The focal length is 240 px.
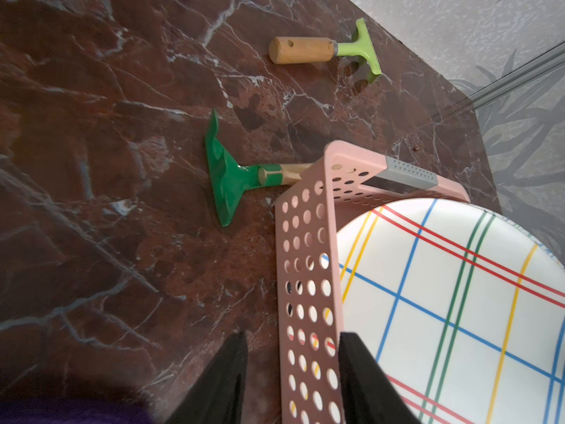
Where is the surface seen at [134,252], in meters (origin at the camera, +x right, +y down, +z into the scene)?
(-0.094, 0.024, 0.156)

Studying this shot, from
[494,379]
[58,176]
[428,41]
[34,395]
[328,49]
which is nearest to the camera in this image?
[34,395]

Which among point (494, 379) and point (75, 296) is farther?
point (494, 379)

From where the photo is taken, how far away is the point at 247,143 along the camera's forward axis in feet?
0.712

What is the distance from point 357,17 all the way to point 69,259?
469mm

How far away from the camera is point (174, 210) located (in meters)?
0.173

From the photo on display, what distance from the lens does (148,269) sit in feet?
0.517

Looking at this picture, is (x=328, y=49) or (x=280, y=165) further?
(x=328, y=49)

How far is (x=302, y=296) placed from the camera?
6.27 inches

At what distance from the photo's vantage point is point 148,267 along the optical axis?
15.8 centimetres

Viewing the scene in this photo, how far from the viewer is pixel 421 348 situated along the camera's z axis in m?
0.190

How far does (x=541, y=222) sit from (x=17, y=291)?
0.847 meters

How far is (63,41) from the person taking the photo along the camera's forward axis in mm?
162

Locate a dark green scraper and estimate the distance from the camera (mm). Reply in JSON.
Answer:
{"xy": [227, 176], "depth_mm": 182}

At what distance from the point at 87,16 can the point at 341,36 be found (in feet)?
0.988

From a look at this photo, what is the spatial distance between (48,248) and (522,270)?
0.341m

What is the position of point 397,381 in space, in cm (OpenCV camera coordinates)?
(9.1, 12.6, 18.4)

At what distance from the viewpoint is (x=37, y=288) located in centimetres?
13.1
